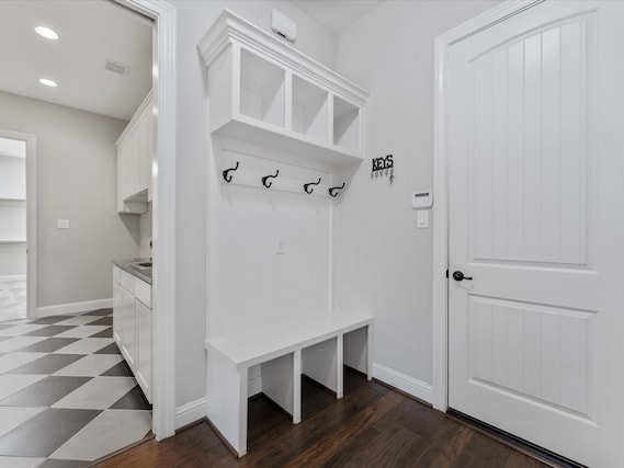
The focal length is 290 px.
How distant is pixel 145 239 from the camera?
4.29 metres

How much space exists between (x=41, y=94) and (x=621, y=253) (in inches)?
219

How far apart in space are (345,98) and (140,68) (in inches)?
89.6

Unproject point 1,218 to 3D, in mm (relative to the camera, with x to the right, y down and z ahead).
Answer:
(-5843, -290, 5260)

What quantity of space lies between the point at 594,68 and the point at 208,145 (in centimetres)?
198

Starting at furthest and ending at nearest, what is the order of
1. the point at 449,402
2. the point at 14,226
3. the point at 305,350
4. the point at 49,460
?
the point at 14,226 > the point at 305,350 > the point at 449,402 > the point at 49,460

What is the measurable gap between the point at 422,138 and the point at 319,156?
0.74 m

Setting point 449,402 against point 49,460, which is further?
point 449,402

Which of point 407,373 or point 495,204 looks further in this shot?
point 407,373

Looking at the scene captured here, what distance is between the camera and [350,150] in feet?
7.16

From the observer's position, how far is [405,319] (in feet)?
6.66

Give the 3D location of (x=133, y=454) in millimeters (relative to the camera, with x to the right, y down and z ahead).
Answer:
(-900, 1109, 1419)

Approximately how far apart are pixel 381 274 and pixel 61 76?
3965 millimetres

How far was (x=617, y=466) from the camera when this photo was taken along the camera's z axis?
1.30 metres

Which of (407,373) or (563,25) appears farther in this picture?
(407,373)

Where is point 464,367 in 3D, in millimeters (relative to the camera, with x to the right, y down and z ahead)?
(924, 812, 1747)

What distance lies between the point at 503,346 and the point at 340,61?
2.46m

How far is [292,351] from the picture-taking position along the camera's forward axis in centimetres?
168

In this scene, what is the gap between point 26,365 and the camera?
2335mm

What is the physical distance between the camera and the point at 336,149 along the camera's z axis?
2064 mm

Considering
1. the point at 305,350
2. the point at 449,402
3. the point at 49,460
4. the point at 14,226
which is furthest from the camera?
the point at 14,226

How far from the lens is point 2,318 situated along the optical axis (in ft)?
11.3

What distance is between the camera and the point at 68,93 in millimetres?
3487
